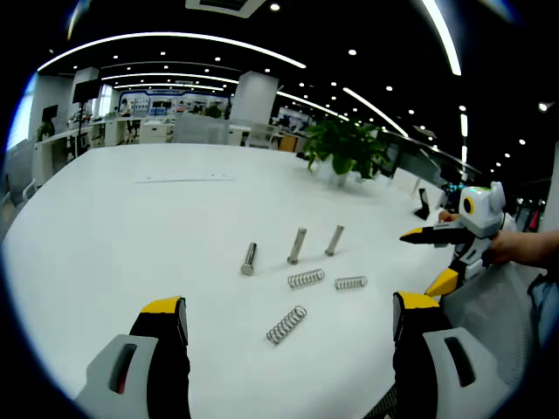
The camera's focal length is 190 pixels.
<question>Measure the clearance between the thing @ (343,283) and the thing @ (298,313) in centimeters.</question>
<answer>about 7 cm</answer>
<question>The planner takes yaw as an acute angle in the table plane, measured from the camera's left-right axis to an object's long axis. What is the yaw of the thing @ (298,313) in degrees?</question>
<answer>about 50 deg</answer>
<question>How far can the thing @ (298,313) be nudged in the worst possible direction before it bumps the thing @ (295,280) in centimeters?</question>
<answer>about 3 cm</answer>
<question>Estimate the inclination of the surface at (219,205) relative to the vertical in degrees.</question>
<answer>about 90 deg</answer>
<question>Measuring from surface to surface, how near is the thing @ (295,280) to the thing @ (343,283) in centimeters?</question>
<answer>about 2 cm</answer>
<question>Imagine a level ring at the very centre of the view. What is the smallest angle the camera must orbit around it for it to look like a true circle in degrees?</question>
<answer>about 64 deg</answer>
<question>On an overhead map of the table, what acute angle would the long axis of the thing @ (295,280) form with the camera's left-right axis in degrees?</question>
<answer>about 25 deg</answer>
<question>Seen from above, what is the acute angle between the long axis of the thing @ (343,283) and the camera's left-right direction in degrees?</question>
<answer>about 9 deg</answer>
